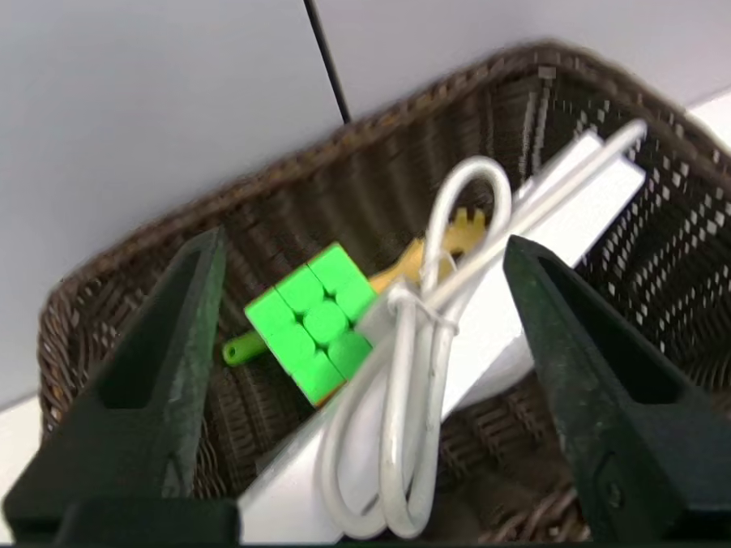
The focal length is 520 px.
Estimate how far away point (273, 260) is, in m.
0.293
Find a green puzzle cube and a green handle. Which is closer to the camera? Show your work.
Green puzzle cube: at (306, 312), depth ≈ 24.6 cm
Green handle: at (245, 346), depth ≈ 31.2 cm
Compare the depths: 24.6 < 31.2
Closer: green puzzle cube
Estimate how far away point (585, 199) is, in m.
0.210
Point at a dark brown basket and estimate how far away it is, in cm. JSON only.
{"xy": [709, 263], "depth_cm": 21.2}
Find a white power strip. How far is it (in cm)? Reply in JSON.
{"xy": [284, 516], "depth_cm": 18.3}
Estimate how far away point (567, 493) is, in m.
0.161
